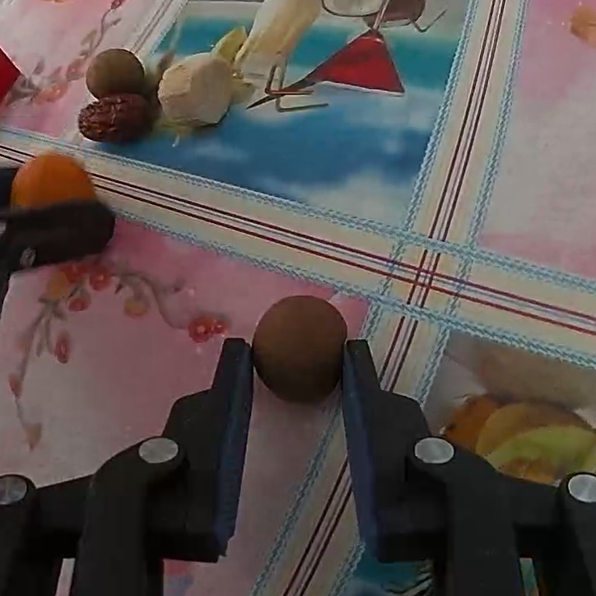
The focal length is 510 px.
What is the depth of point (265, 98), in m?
0.173
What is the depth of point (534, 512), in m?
0.066
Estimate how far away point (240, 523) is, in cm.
11.5
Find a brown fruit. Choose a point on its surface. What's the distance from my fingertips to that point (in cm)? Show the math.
Where the fingertips would meet: at (300, 363), depth ≈ 12.9 cm
Brown fruit: at (299, 340), depth ≈ 11.6 cm
Forward = object depth − fingertip depth = 11.6 − 12.9 = -1.3 cm
Right of the fingertips ≈ 0.0 cm
Down from the fingertips ≈ -0.9 cm
Total distance = √(forward² + right² + down²) = √((-1.3)² + 0.0² + (-0.9)²) = 1.6 cm
